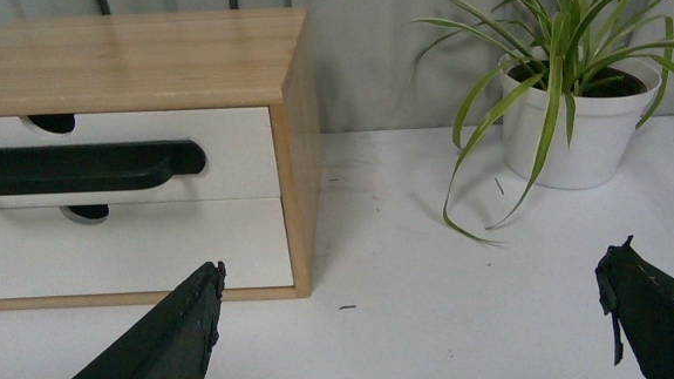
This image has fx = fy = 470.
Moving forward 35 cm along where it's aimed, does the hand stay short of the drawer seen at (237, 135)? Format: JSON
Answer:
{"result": false}
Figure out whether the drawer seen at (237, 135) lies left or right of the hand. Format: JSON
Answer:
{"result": "left"}
